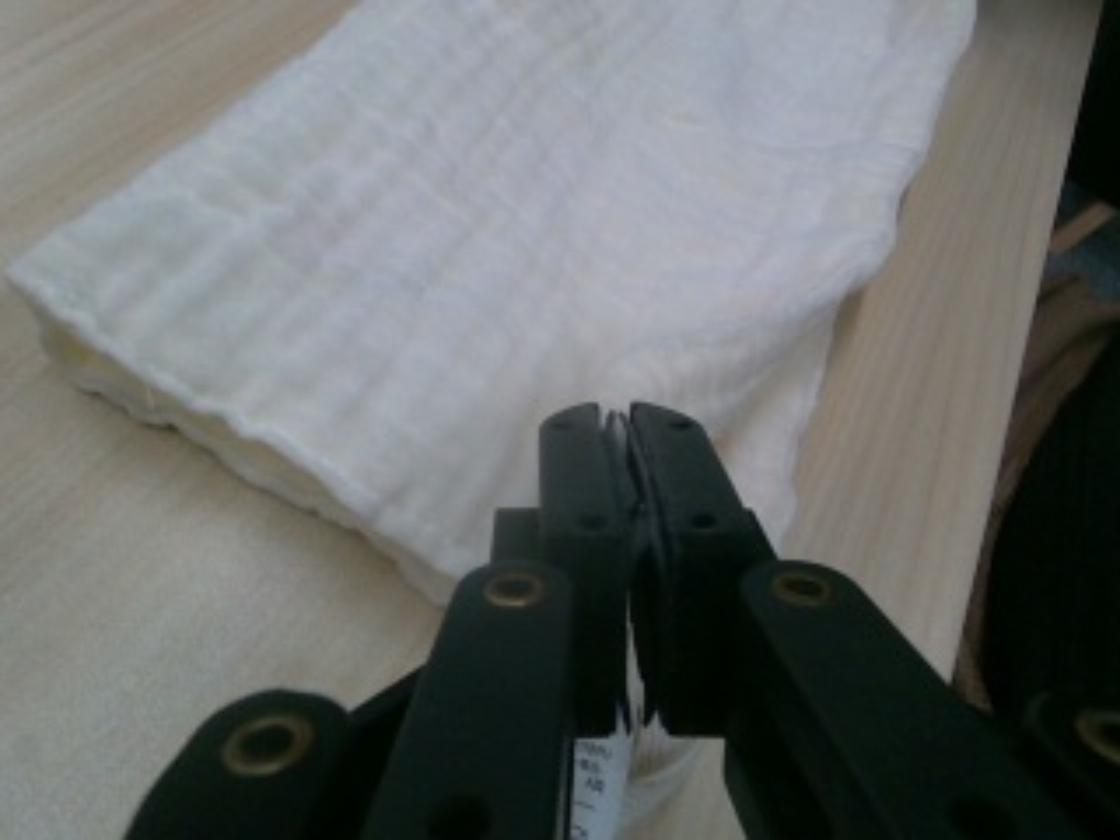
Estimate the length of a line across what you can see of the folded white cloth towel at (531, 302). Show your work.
Real size ≈ 15.4 cm
Opposite edges: (29, 302), (838, 302)
Size in the image = 838 − 29 = 809 px
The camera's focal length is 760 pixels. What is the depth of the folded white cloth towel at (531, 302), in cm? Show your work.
Depth = focal length × real size / size in the image = 760 × 15.4 / 809 = 14.5 cm
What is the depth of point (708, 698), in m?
0.08
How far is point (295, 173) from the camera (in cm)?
14.6
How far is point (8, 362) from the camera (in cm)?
12.2
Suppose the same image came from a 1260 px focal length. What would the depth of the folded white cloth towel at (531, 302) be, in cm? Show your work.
Depth = focal length × real size / size in the image = 1260 × 15.4 / 809 = 24.0 cm
